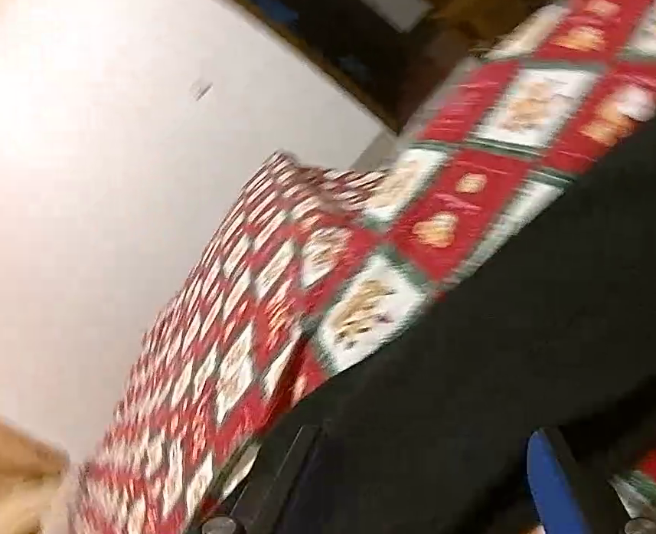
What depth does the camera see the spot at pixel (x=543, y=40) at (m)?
About 0.335m.
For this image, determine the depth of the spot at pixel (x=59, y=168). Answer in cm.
Close to 207.3cm.
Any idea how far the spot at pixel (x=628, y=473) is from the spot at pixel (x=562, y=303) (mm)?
That's roughly 69mm.
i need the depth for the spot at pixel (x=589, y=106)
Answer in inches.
Approximately 9.7in.
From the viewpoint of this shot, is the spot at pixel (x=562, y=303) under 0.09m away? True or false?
False
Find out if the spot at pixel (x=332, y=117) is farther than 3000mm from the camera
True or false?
False
